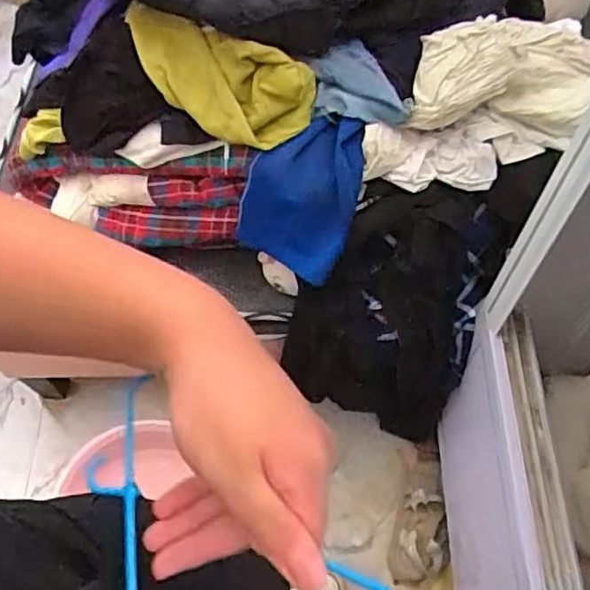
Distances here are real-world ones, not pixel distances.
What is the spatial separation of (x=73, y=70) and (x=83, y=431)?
32.18 inches

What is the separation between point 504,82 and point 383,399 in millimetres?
569

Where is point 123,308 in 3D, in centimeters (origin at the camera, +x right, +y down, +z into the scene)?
(-9.2, 0.7, 34.8)

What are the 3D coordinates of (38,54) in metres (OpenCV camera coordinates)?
(-0.460, -0.432, 1.143)

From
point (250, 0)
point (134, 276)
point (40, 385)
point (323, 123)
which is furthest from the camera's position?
point (40, 385)

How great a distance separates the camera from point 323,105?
958 mm

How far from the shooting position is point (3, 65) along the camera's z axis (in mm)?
2003

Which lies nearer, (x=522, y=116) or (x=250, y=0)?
(x=250, y=0)

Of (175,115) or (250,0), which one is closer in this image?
(250,0)

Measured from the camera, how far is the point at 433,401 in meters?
1.203

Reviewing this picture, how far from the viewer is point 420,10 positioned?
94.6 centimetres

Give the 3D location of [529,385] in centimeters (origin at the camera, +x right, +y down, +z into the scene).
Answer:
(34.4, 13.3, 98.0)

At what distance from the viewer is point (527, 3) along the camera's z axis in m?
1.122

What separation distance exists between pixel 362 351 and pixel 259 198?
310mm

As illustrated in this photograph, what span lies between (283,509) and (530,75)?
874 millimetres

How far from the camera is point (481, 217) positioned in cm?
104.9

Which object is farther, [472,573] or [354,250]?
[472,573]

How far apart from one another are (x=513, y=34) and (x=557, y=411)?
0.621 m

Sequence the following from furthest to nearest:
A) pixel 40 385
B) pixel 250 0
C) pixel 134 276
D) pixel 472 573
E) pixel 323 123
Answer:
pixel 40 385
pixel 472 573
pixel 323 123
pixel 250 0
pixel 134 276

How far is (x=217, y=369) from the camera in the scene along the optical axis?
1.129 feet

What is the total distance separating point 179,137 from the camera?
3.257 feet

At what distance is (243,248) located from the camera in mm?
1120

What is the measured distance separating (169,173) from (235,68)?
0.208 metres
